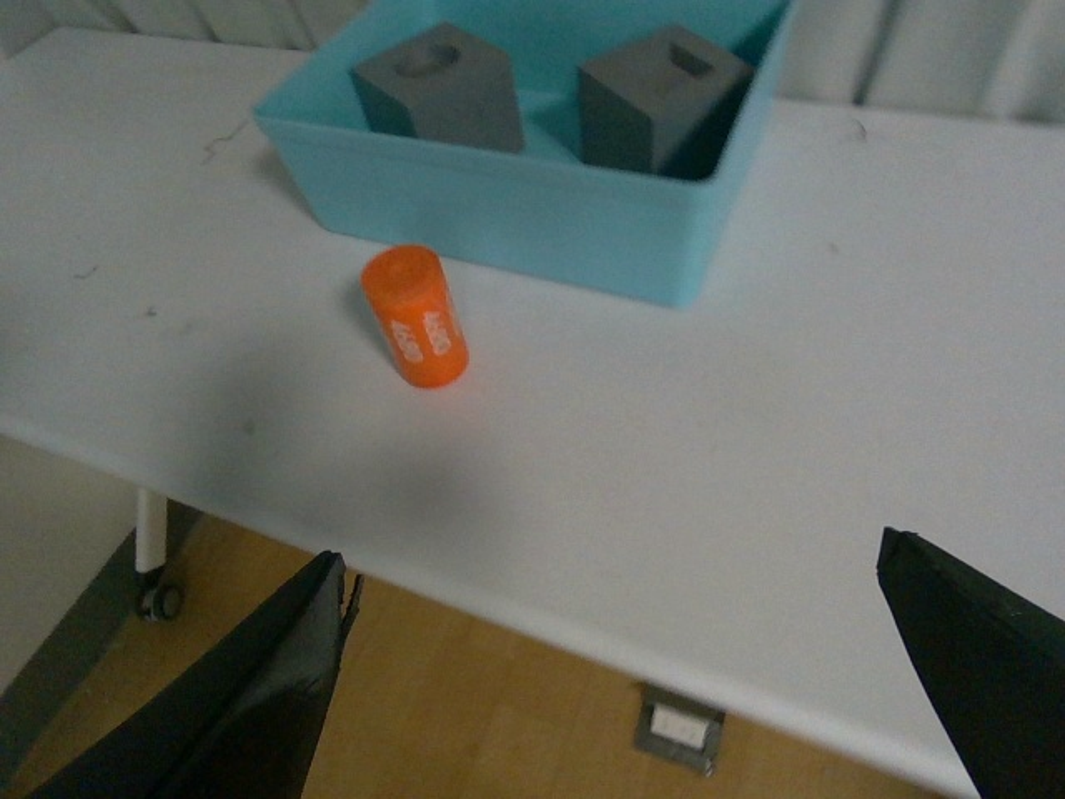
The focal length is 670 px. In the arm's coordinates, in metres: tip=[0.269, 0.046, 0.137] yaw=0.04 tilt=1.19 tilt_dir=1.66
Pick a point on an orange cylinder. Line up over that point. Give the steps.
Orange cylinder: at (405, 283)
Where the gripper would land: (608, 789)
Gap right in the image: about -0.095 m
Gap up in the image: about 0.231 m
Image right, in the arm's axes = (cos(yaw), sin(yaw)) = (cos(0.04), sin(0.04)) = (0.999, 0.040)
Image up, in the arm's axes = (-sin(yaw), cos(yaw)) = (-0.040, 0.999)
Move = gap right * image right + gap up * image up = -0.095 * (0.999, 0.040) + 0.231 * (-0.040, 0.999) = (-0.104, 0.227) m
New position = tip + move = (0.269, 0.046) + (-0.104, 0.227) = (0.165, 0.273) m
Length of the move = sqrt((-0.104)^2 + 0.227^2) = 0.250 m
Lined up before the move (within 0.02 m)? 0.250 >= 0.02, so no
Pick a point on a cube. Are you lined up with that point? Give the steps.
Cube: at (441, 87)
Where the gripper would land: (608, 789)
Gap right in the image: about -0.090 m
Gap up in the image: about 0.422 m
Image right, in the arm's axes = (cos(yaw), sin(yaw)) = (cos(0.04), sin(0.04)) = (0.999, 0.040)
Image up, in the arm's axes = (-sin(yaw), cos(yaw)) = (-0.040, 0.999)
Move = gap right * image right + gap up * image up = -0.090 * (0.999, 0.040) + 0.422 * (-0.040, 0.999) = (-0.107, 0.418) m
New position = tip + move = (0.269, 0.046) + (-0.107, 0.418) = (0.162, 0.464) m
Length of the move = sqrt((-0.107)^2 + 0.418^2) = 0.431 m
Lined up (within 0.02 m)? 0.431 >= 0.02, so no
